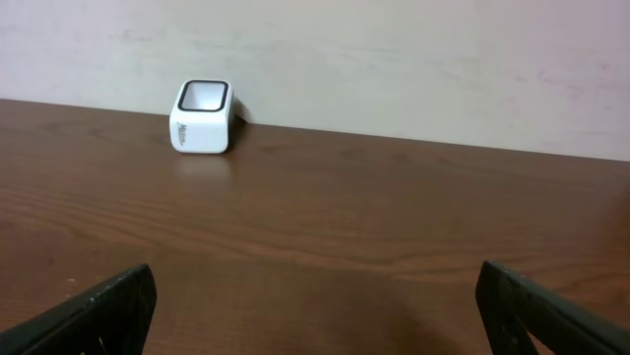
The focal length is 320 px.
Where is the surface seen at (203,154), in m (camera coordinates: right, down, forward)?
(-0.170, -0.034, 0.498)

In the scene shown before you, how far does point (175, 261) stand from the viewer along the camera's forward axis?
31.0 cm

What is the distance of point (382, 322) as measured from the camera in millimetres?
265

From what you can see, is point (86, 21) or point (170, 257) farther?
point (86, 21)

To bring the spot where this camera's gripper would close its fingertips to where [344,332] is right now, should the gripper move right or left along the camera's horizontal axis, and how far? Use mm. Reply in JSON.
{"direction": "right", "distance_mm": 26}

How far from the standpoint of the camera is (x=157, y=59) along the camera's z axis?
57.8 centimetres

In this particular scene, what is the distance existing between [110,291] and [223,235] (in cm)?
27.6

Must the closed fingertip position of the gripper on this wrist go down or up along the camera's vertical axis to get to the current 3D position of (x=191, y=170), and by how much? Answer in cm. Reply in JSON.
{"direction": "up", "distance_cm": 4.4}

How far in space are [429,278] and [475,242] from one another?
3.51 inches

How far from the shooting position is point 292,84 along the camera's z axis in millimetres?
567

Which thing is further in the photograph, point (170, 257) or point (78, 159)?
point (78, 159)

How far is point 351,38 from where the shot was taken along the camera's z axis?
1.700ft

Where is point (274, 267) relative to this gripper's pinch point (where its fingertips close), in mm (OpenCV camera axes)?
(-37, 54, 215)

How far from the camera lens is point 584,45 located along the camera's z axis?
481 millimetres

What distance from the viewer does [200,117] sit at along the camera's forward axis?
18.59 inches

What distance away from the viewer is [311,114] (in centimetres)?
59.1

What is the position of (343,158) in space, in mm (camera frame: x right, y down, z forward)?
(49, -28, 511)

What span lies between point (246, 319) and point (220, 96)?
14.28 inches

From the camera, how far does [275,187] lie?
429 mm

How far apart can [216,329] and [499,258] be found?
0.290m

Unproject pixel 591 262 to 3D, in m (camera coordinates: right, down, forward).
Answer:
(0.297, 0.092, 0.337)

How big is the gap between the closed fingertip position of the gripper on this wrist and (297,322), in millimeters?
188

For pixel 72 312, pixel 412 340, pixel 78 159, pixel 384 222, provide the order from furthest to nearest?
pixel 78 159
pixel 384 222
pixel 412 340
pixel 72 312

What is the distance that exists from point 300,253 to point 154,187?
0.221 m

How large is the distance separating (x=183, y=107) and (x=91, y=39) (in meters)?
0.268

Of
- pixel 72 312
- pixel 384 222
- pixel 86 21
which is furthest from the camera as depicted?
pixel 86 21

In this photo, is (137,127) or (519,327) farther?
(137,127)
